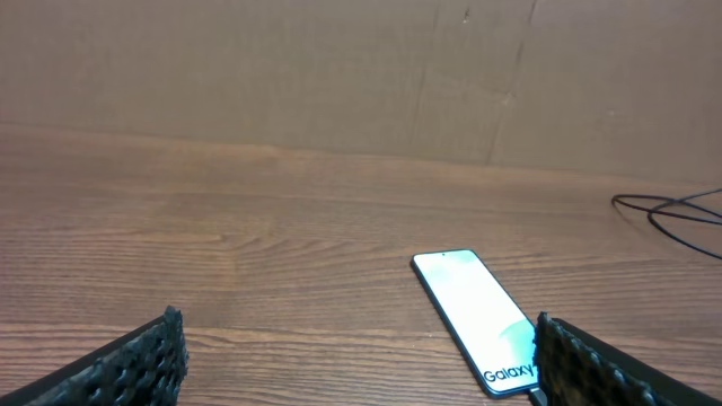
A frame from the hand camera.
Q: How far forward until the jaws are level with the phone, in meters? Roughly is fine.
A: Looks like 0.16 metres.
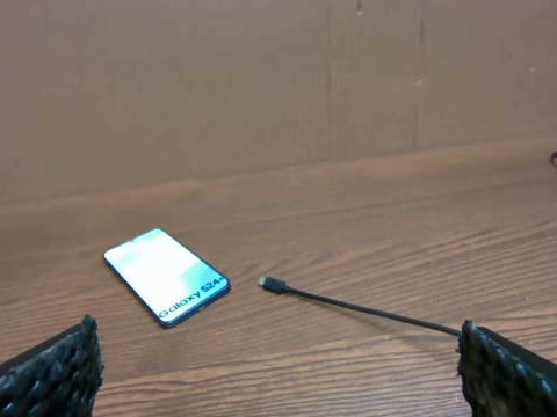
Q: How far forward until the jaws are level with the phone, in meters? Roughly is fine.
A: Looks like 0.23 metres.
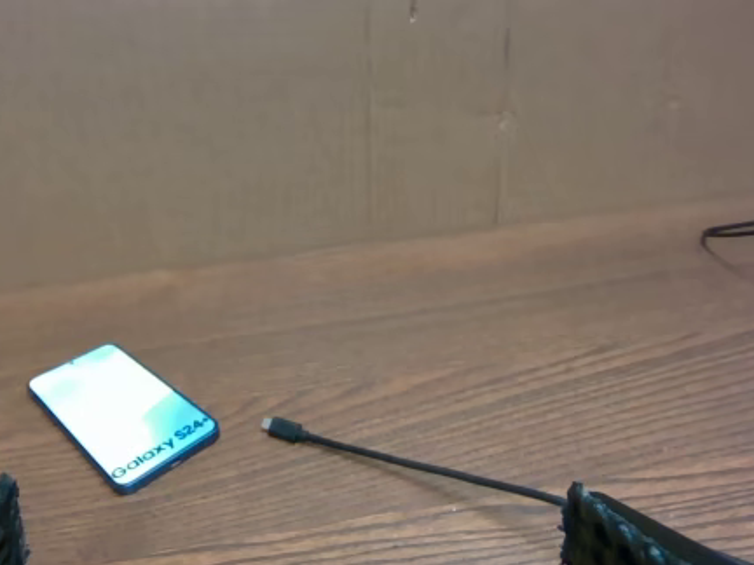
Q: How far forward until the jaws are level with the phone, in meters? Roughly is fine.
A: Looks like 0.23 metres.
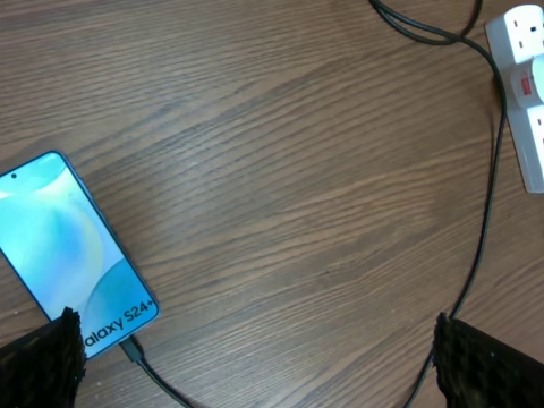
Q: How far forward until the jaws are level with the phone at pixel (35, 210), in meters? Roughly is fine.
A: Looks like 0.18 metres.
